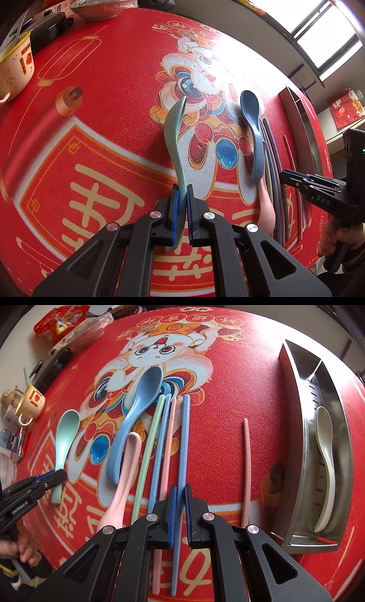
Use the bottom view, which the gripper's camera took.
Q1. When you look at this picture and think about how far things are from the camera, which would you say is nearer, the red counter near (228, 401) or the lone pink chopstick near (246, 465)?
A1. the lone pink chopstick

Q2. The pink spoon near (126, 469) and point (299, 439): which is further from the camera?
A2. the pink spoon near (126, 469)

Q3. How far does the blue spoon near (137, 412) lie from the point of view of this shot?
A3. 5.6 inches

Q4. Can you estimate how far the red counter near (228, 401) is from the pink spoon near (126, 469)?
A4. 5.2 inches

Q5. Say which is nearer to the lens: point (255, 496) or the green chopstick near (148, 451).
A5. point (255, 496)

